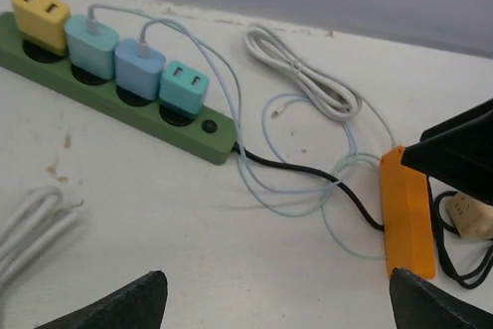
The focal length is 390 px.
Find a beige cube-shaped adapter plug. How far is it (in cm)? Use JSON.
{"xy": [478, 220], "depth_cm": 49.0}
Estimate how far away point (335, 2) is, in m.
0.570
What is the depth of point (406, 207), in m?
0.444
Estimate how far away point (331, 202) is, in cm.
46.8
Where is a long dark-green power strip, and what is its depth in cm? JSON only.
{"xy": [196, 137], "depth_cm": 39.7}
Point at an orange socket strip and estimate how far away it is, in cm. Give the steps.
Location: (410, 249)
Opposite edges: (382, 215), (429, 212)
Size in pixels = √((429 − 382)² + (215 − 212)²) = 47 px
Real size ≈ 5.6 cm
Depth = focal length × real size / size in pixels = 390 × 5.6 / 47 = 46.5 cm
